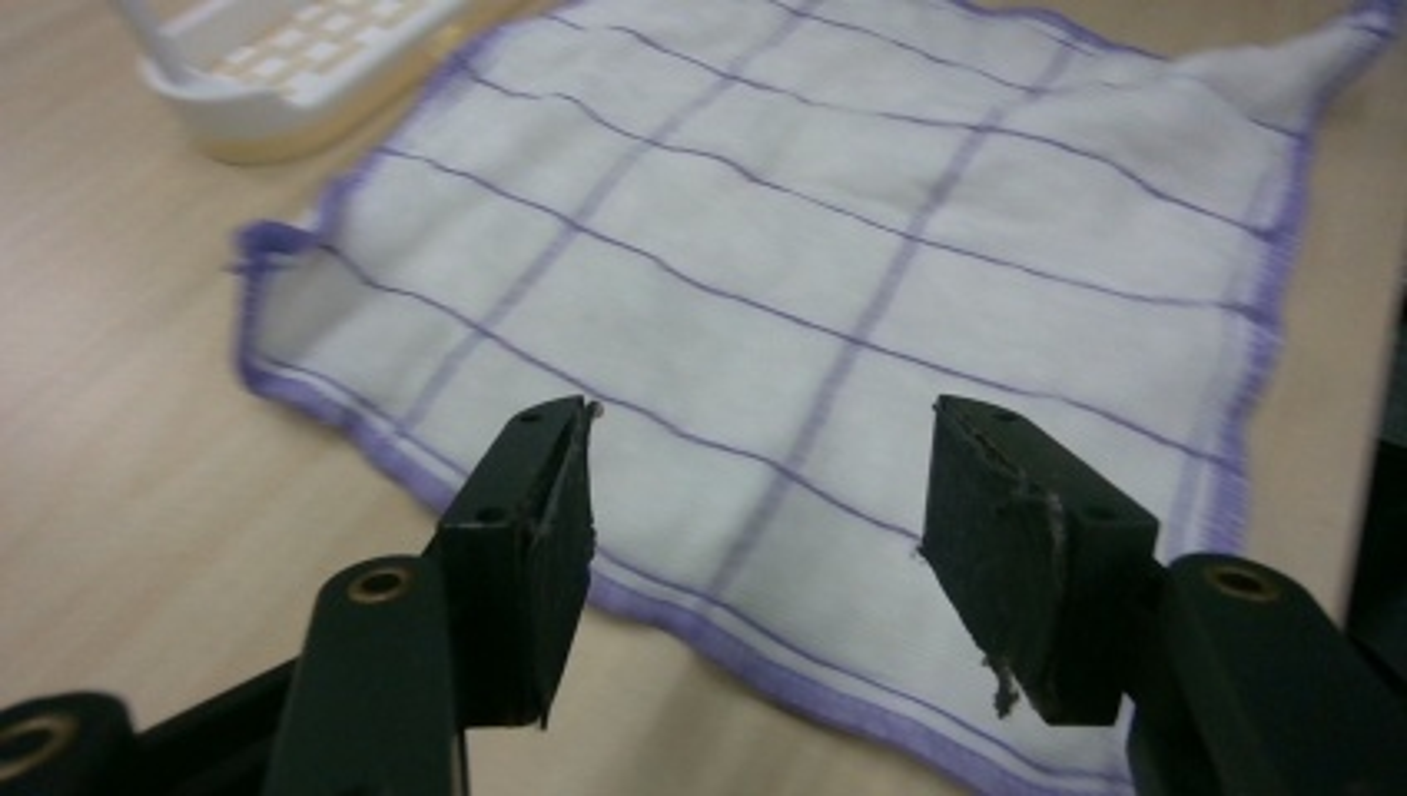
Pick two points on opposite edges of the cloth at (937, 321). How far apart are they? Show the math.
Real size ≈ 26.4 cm
Opposite edges: (375, 152), (1246, 414)
Size in pixels = √((1246 - 375)² + (414 - 152)²) = 910 px
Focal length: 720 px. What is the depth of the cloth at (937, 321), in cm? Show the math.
Distance = focal length × real size / size in pixels = 720 × 26.4 / 910 = 20.9 cm
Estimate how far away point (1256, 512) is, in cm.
15.8
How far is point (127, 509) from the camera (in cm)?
17.1
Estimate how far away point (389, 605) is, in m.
0.063
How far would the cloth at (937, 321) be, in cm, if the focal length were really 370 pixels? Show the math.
Distance = focal length × real size / size in pixels = 370 × 26.4 / 910 = 10.7 cm
